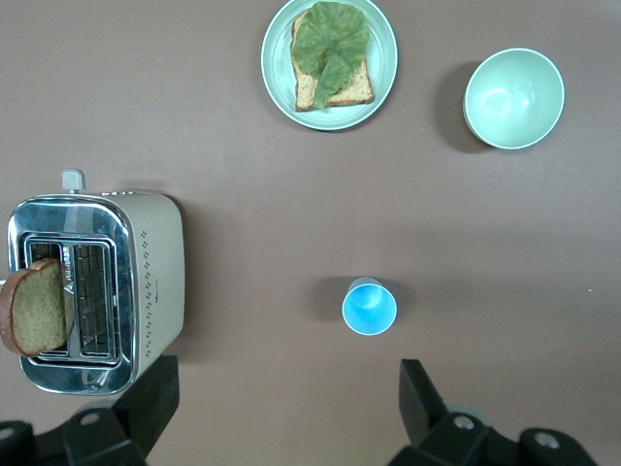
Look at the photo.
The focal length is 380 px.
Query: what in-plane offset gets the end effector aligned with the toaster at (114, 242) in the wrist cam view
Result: Left 22.6 centimeters; up 3.2 centimeters.
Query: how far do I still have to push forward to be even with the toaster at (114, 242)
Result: 28.3 centimeters.
